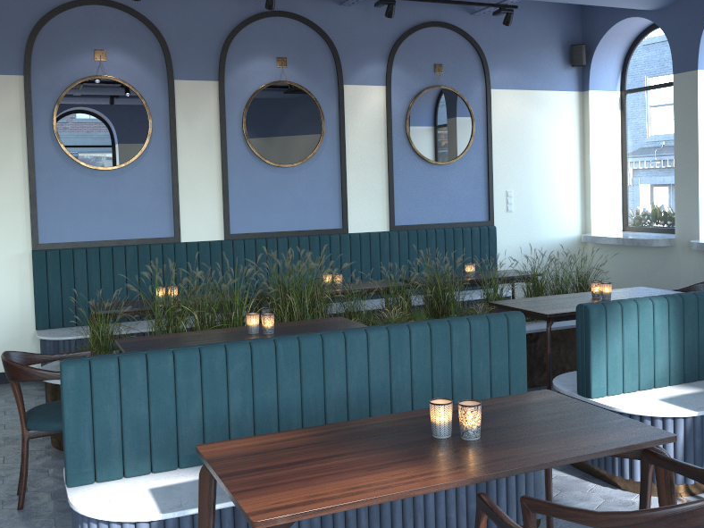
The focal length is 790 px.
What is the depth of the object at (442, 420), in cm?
267.5
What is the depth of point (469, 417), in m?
2.606
